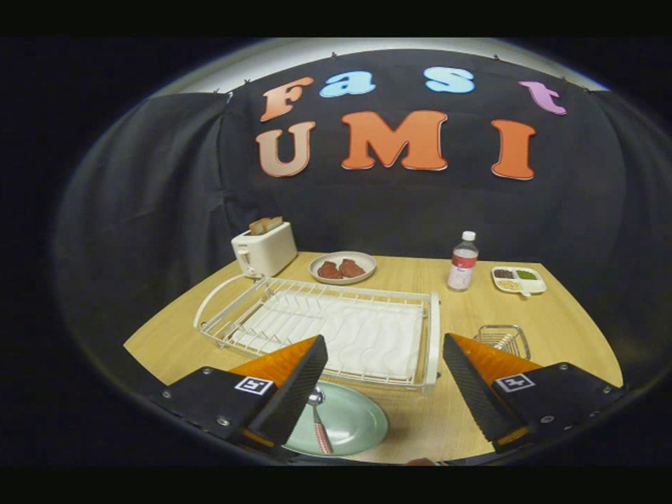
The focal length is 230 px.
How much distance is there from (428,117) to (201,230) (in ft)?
3.539

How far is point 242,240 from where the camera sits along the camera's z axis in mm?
624

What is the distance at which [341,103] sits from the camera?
25.09 inches

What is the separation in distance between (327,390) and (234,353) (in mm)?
215

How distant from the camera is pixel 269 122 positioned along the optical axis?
2.534 feet

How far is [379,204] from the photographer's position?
2.489 feet

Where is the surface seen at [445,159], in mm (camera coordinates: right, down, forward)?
(327, -338, 604)

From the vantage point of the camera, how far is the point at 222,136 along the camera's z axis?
88.0 cm

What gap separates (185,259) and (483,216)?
1.307m

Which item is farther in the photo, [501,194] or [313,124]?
[313,124]

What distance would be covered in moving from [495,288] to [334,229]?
1.972ft

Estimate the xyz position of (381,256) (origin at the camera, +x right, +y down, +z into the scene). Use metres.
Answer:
(0.150, 0.017, 0.756)

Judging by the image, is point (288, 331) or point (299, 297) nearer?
point (288, 331)

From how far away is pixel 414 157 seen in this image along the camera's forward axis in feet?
2.099

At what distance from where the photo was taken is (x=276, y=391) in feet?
0.260

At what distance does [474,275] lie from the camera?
22.16 inches

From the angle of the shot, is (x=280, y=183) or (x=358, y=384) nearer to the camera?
(x=358, y=384)

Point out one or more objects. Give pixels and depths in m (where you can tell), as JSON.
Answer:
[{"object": "divided snack tray", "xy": [519, 279], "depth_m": 0.476}, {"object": "white wire dish rack", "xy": [323, 325]}, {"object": "white toaster", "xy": [264, 250], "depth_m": 0.624}, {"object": "spoon", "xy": [319, 429]}, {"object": "water bottle", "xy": [463, 262]}, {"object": "small wire basket", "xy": [503, 339]}]
